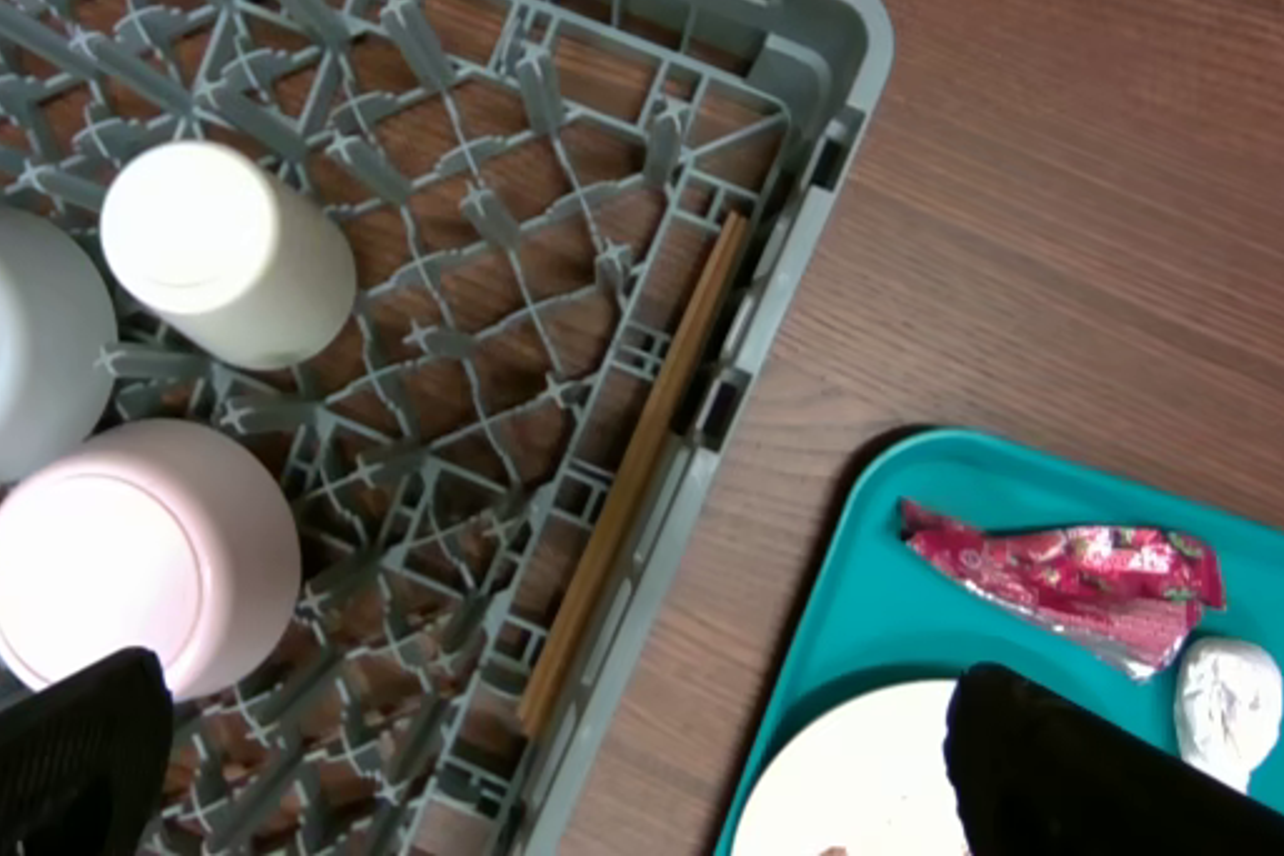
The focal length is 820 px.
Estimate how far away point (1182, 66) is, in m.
0.364
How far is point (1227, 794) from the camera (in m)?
0.064
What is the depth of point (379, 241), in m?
0.371
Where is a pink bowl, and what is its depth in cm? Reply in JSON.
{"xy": [138, 586], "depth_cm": 29.1}
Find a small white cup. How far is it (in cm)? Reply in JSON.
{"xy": [229, 256], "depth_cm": 26.2}
